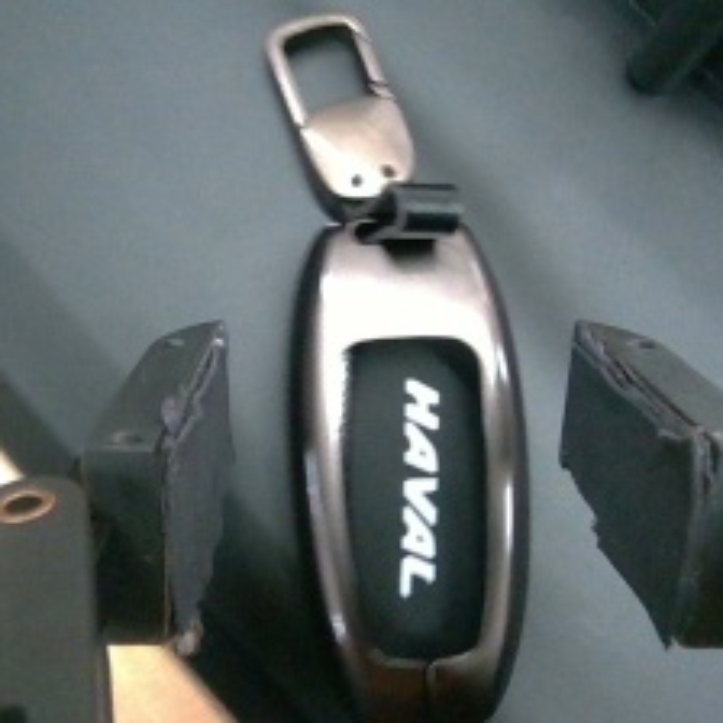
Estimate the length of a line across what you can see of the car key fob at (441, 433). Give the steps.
Real size ≈ 3.3 cm
Endpoints: (300, 443), (519, 429)
Size in the image = √((519 - 300)² + (443 - 429)²) = 219 px
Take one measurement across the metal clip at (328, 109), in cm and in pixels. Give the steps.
Real size ≈ 2.1 cm
Endpoints: (294, 125), (385, 85)
Size in the image = √((385 - 294)² + (125 - 85)²) = 99 px
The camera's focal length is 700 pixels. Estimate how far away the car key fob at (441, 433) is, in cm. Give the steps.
Distance = focal length · real size / size in the image = 700 · 3.3 / 219 = 10.5 cm
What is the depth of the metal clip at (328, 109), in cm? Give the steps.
Distance = focal length · real size / size in the image = 700 · 2.1 / 99 = 14.8 cm
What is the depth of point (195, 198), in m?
0.143
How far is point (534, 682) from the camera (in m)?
0.128
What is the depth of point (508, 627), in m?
0.097
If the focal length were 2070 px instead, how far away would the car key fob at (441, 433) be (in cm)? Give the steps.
Distance = focal length · real size / size in the image = 2070 · 3.3 / 219 = 31.2 cm
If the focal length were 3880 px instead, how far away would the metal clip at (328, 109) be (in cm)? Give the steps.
Distance = focal length · real size / size in the image = 3880 · 2.1 / 99 = 82.3 cm
